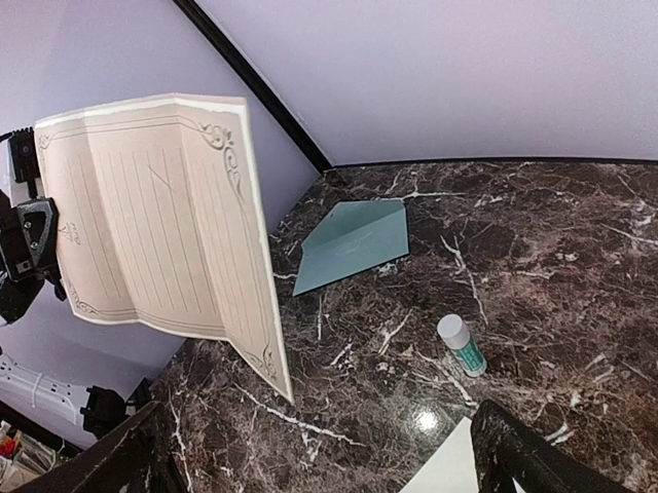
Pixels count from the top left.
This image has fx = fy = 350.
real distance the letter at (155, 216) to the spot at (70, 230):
9.3 cm
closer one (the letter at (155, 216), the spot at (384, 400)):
the letter at (155, 216)
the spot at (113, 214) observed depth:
22.5 cm
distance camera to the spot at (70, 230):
23.5 cm
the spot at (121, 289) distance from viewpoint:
25.6 cm
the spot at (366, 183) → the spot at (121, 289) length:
56.4 cm
